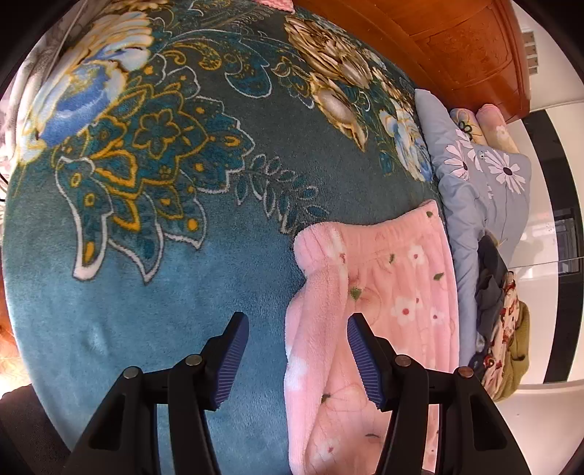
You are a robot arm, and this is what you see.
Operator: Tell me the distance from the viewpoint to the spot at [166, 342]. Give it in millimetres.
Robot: 115 mm.
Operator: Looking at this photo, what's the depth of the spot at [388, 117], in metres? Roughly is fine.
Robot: 0.33 m.
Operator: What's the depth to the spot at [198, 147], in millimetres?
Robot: 139 mm.
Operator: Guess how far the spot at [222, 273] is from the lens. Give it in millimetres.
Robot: 142 mm.
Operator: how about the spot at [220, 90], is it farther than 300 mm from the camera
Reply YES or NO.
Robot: NO.
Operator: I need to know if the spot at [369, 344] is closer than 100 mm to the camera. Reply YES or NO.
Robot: YES.
